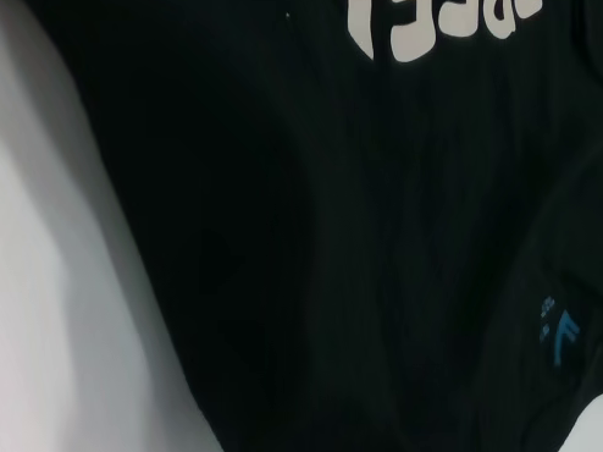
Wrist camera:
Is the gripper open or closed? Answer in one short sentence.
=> It can't be told from this photo, because no gripper jaws are clearly in view.
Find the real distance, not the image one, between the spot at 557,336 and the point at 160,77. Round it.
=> around 24 cm
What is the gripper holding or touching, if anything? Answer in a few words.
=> Can't tell; no gripper clearly visible
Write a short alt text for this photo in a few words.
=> Dark fabric with printed markings on a pale surface
